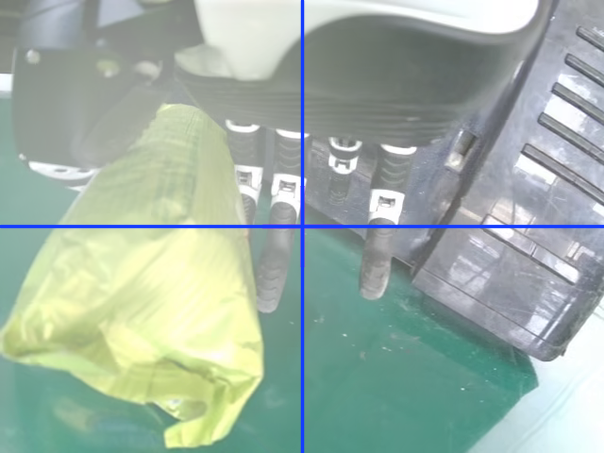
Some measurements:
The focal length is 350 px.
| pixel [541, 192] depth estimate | 16.9 centimeters |
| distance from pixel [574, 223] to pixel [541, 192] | 2.7 centimeters |
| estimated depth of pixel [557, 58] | 15.2 centimeters |
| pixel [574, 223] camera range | 16.6 centimeters |
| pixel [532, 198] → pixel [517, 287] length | 5.1 centimeters |
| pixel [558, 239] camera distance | 17.0 centimeters |
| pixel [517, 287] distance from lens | 18.2 centimeters |
